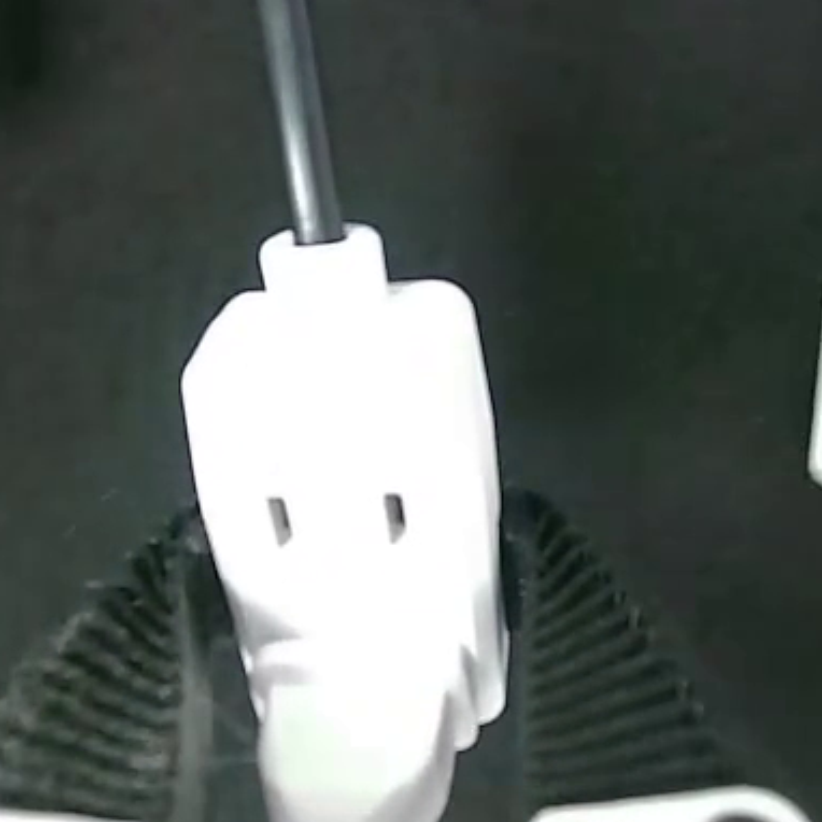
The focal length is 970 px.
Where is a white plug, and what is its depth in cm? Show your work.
Pixel: (341, 429)
Edges: (226, 591), (496, 552)
Span in pixels = √((496 − 226)² + (591 − 552)²) = 273 px
Actual span ≈ 3.1 cm
Depth = focal length × actual span / span in pixels = 970 × 3.1 / 273 = 11.0 cm
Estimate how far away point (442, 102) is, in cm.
15.3
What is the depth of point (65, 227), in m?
0.16
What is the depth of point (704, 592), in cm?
18.0
